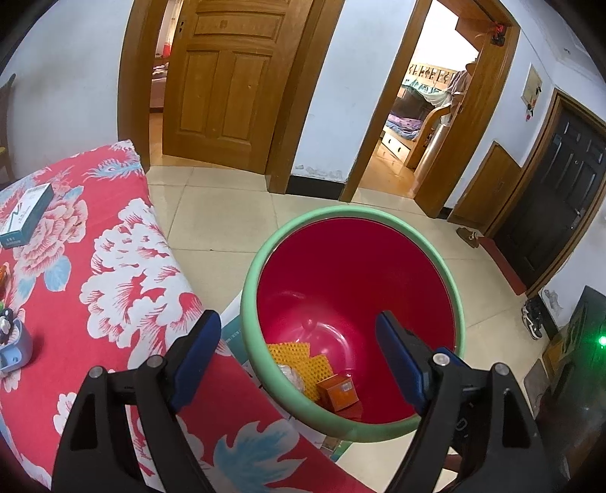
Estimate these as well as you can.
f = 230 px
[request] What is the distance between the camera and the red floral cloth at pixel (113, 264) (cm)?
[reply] 13.5 centimetres.
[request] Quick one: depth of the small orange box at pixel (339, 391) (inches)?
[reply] 12.1 inches.
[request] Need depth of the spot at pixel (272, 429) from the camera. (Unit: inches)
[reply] 3.8 inches.
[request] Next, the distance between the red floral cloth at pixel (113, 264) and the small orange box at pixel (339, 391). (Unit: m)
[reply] 0.336 metres.
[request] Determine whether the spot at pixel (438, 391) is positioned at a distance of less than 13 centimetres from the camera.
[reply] Yes.
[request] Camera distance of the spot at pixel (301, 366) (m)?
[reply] 0.363 metres.
